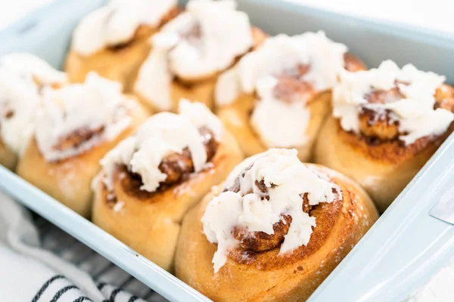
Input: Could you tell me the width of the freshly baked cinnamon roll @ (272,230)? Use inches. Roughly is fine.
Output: 4 in.
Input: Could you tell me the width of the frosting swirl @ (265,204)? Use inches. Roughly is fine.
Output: 2 in.
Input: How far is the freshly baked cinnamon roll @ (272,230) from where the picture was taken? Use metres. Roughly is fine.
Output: 0.33 m.
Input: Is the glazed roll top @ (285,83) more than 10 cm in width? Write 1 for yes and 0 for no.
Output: 0
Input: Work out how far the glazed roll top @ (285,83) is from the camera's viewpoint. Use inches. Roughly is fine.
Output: 16 in.
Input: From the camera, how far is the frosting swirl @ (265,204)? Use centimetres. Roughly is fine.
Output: 33 cm.
